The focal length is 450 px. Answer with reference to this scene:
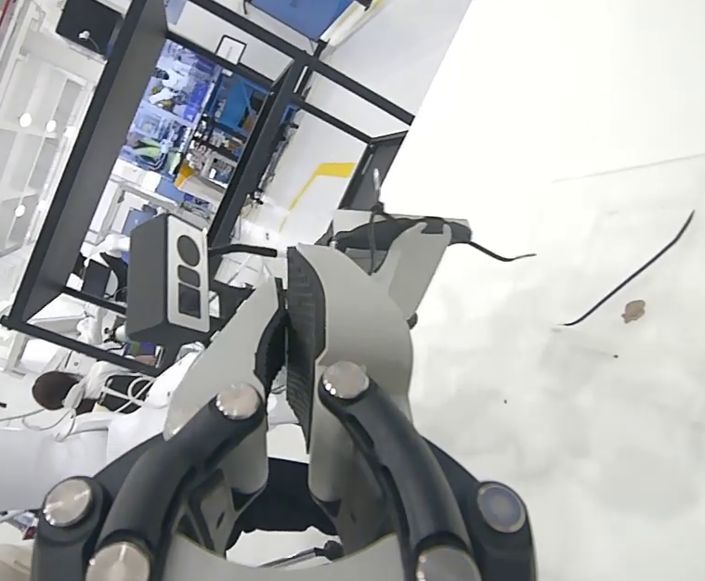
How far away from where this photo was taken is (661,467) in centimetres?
23.0

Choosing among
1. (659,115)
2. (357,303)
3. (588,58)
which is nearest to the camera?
(357,303)

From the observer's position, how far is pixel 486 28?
20.29 inches

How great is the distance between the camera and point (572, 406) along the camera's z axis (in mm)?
281

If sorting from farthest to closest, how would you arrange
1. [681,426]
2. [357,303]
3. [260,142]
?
[260,142]
[681,426]
[357,303]

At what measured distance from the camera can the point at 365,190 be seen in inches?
42.21

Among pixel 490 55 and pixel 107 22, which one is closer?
pixel 490 55

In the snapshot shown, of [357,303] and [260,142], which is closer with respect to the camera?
[357,303]

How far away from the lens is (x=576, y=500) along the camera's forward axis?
26.0 cm

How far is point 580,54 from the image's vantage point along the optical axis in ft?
1.198

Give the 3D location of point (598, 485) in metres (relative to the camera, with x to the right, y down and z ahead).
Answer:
(0.126, 0.100, 0.253)

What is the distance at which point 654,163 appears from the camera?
0.936 feet

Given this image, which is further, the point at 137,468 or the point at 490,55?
the point at 490,55

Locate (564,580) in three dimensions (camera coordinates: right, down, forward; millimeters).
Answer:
(107, 148, 250)

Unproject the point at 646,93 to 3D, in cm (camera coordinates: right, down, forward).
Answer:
(19.7, -13.1, 30.0)

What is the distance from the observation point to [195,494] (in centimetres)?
7.4

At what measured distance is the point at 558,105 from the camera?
0.371 m

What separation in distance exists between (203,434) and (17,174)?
4.807 m

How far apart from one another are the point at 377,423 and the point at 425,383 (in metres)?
0.333

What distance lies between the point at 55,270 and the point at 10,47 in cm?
336.6

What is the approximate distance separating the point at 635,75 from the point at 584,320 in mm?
179

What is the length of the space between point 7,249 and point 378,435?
5.242 meters

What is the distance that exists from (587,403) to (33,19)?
4211mm
